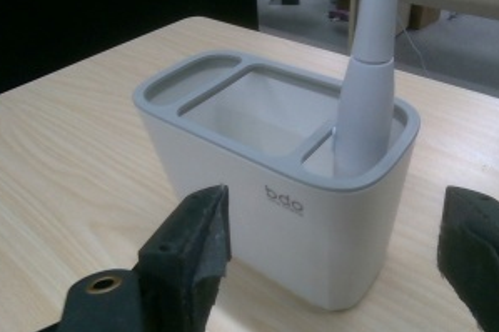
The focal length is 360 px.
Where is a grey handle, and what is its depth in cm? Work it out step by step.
Location: (366, 94)
Opposite edges: (344, 78), (393, 85)
Size in the image = √((393 - 344)² + (85 - 78)²) = 49 px
True size ≈ 1.9 cm
Distance = focal length × true size / size in the image = 360 × 1.9 / 49 = 14.0 cm
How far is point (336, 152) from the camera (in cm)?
16.7
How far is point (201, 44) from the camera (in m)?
0.507
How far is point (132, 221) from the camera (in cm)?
28.1
